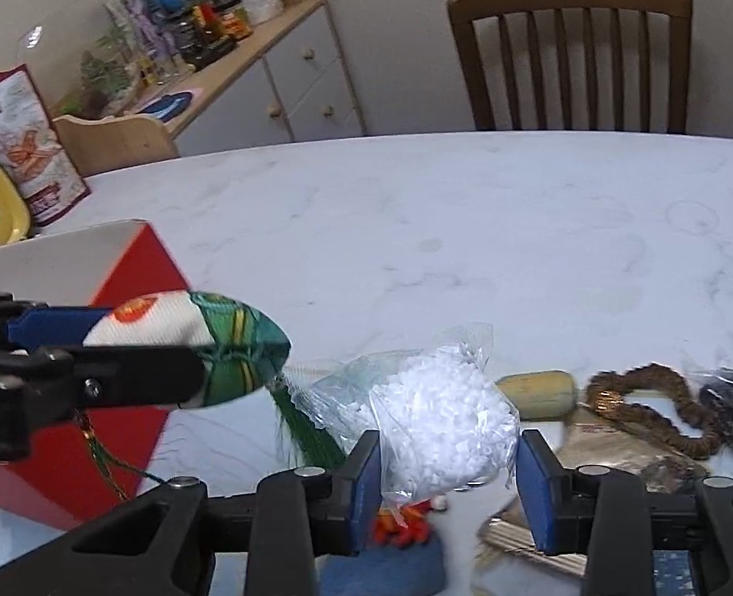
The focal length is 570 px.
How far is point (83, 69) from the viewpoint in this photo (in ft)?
2.859

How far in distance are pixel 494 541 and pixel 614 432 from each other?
8.3cm

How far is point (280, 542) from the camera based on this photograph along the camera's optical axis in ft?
0.245

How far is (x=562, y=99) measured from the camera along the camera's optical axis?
104.1cm

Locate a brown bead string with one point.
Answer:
[656,410]

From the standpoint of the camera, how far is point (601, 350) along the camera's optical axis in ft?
1.115

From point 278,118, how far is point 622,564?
1.034 metres

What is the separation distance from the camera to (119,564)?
63mm

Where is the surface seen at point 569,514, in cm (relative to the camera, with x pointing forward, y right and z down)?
(9.1, 3.5, 3.8)

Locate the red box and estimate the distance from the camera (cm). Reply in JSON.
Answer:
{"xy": [126, 438], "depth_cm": 36.7}

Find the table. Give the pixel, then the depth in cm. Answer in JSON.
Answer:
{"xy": [610, 226], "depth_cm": 41.5}

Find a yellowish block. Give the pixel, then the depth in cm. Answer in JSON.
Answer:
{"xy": [537, 393], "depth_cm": 31.0}

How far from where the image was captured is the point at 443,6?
107.8 cm

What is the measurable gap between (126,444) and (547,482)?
0.340 m

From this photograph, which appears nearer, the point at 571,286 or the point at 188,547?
the point at 188,547

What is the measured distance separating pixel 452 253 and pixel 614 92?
76.0cm

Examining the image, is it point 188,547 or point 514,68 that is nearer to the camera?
point 188,547

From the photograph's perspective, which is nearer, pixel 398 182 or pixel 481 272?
pixel 481 272

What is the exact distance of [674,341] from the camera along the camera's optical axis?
32.5cm

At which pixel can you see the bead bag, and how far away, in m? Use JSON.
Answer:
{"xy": [442, 418], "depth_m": 0.145}

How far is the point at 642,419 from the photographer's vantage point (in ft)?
0.897

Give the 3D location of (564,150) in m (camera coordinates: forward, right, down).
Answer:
(0.501, 0.182, -0.139)
